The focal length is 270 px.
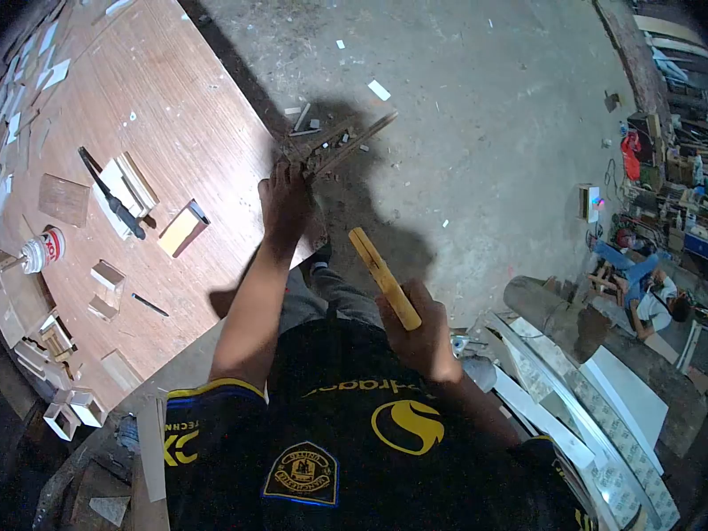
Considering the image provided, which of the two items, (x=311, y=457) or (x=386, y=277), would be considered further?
(x=386, y=277)

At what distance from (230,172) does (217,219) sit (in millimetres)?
93

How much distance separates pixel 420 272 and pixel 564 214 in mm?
1514

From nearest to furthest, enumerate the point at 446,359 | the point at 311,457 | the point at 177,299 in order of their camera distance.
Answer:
1. the point at 311,457
2. the point at 446,359
3. the point at 177,299

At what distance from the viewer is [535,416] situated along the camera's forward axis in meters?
1.478

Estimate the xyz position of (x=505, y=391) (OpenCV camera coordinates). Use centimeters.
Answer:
(118.2, 96.9, 171.8)

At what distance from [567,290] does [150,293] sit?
277.1cm

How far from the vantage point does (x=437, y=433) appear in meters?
0.239

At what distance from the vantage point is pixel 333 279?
1192 mm

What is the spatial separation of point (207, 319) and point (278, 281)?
26.7cm

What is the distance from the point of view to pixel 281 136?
1086 millimetres

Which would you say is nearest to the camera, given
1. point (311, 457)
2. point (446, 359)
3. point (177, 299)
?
point (311, 457)

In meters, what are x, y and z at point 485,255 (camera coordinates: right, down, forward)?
(0.824, -0.067, 1.577)

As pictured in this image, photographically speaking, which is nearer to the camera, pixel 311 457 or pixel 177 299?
pixel 311 457

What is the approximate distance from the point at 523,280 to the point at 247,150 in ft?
6.240

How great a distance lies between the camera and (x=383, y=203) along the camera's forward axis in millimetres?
1312

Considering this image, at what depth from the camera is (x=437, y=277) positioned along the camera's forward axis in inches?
60.10

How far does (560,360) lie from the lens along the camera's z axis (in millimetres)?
1670

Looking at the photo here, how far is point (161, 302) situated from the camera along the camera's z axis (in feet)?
1.604

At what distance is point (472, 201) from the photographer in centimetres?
143.1

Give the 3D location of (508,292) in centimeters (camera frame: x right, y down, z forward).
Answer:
(107.6, 18.4, 168.0)

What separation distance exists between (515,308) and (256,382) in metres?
1.815
